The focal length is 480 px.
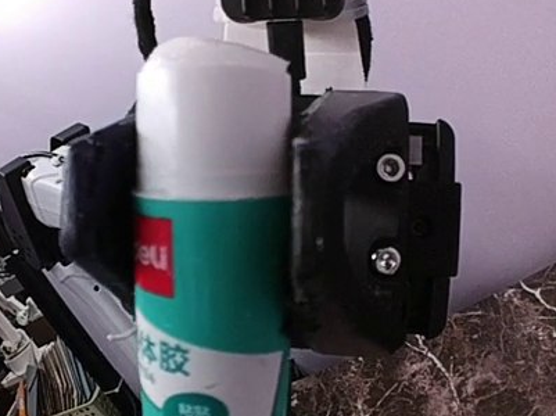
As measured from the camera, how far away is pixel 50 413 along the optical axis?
0.724 metres

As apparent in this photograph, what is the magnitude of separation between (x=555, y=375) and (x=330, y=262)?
48.5 centimetres

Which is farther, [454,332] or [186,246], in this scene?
[454,332]

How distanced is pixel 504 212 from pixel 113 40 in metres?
0.562

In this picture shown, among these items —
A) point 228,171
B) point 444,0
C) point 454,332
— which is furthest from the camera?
point 454,332

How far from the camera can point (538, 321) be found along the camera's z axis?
50.3 centimetres

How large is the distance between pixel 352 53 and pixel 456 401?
442 millimetres

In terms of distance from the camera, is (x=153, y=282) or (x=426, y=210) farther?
(x=426, y=210)

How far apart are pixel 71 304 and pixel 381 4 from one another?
619mm

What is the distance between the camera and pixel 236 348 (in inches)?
2.38

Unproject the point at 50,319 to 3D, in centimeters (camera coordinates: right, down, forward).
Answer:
(-35.5, 17.3, 67.1)

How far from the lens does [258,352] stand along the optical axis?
62 millimetres

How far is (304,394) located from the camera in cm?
61.3

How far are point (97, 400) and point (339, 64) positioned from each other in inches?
29.33

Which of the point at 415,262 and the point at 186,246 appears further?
the point at 415,262

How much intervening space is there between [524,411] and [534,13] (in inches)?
18.76

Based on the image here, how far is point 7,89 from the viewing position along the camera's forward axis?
0.581 metres

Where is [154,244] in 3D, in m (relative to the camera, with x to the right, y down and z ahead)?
(-0.016, 0.005, 0.060)

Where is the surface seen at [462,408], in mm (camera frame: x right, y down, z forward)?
(203, 206, 452)

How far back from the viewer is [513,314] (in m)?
0.539

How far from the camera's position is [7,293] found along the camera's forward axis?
0.837 metres

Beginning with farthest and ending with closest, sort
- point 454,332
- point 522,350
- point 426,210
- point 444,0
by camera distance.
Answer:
point 454,332, point 444,0, point 522,350, point 426,210

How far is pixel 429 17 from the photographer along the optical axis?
0.543m
